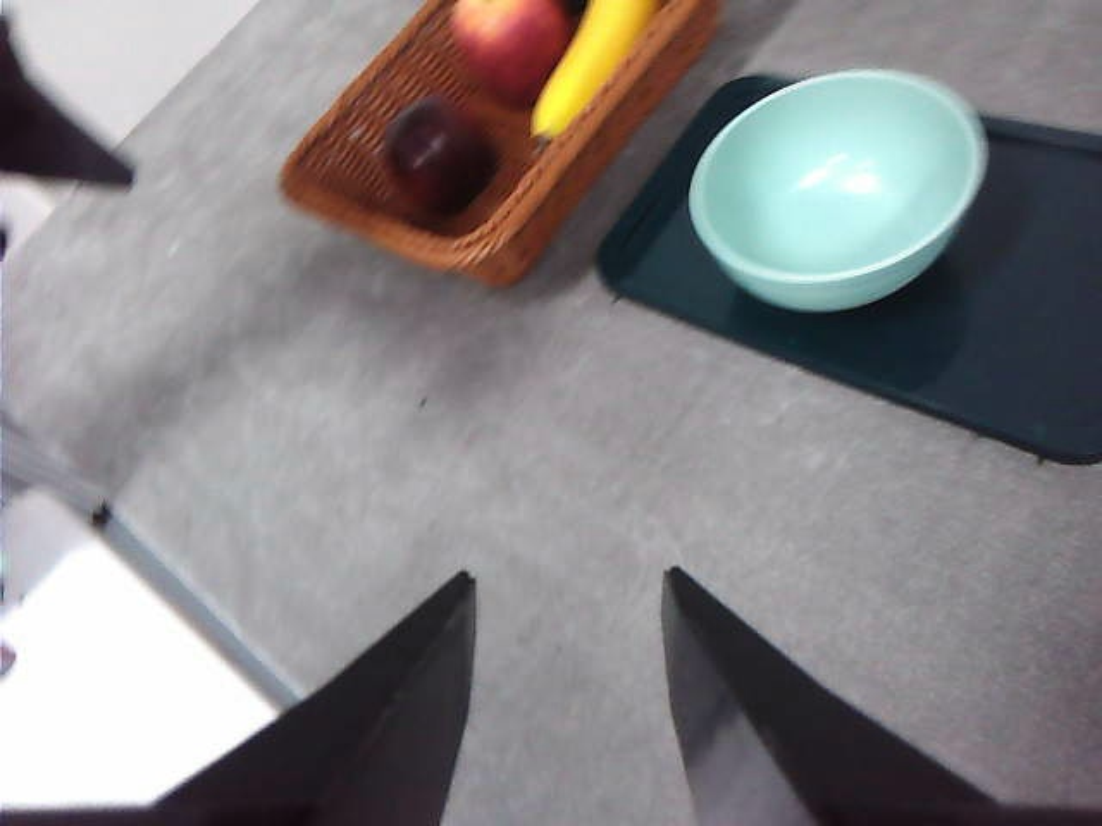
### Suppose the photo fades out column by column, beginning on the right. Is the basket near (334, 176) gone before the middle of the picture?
no

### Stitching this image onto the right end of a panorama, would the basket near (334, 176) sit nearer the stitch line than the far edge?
yes

